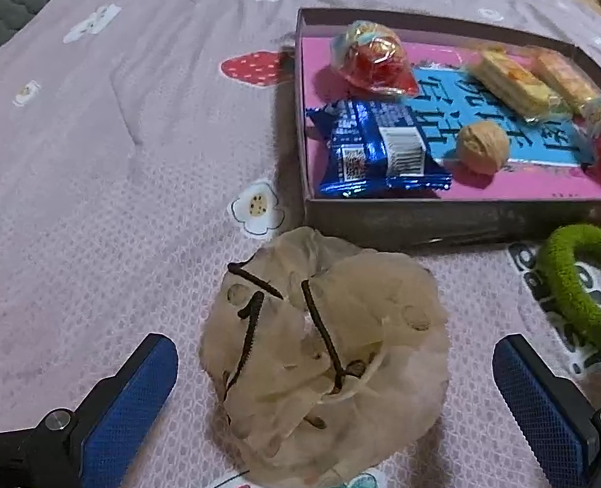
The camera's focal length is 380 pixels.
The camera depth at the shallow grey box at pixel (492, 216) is 16.8 cm.
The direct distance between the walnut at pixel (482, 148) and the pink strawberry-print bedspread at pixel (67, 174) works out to 24.5 cm.
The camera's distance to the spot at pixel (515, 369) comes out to 9.1 cm.
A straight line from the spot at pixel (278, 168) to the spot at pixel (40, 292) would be 14.4 cm long.
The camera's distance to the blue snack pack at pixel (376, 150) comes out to 18.4 cm.
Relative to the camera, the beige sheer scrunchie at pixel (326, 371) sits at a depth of 10.9 cm.
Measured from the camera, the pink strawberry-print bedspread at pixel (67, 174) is 19.9 cm away.
